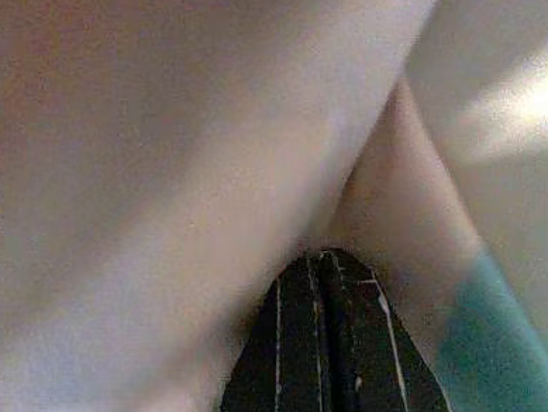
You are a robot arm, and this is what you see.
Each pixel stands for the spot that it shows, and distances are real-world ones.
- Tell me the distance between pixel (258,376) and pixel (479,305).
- 4.0cm.
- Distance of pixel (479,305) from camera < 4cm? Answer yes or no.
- No.
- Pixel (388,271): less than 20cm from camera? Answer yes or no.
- Yes.
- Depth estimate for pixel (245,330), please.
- 8.3cm.
